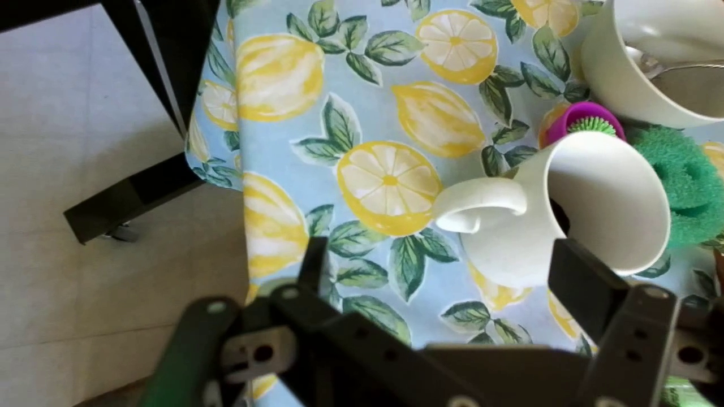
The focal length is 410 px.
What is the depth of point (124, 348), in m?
0.881
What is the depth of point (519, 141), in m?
0.347
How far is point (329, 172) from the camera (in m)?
0.293
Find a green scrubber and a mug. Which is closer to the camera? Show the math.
Green scrubber: pixel (690, 192), depth: about 32.7 cm
Mug: pixel (509, 254), depth: about 26.1 cm
Depths: 26.1 < 32.7
Answer: mug
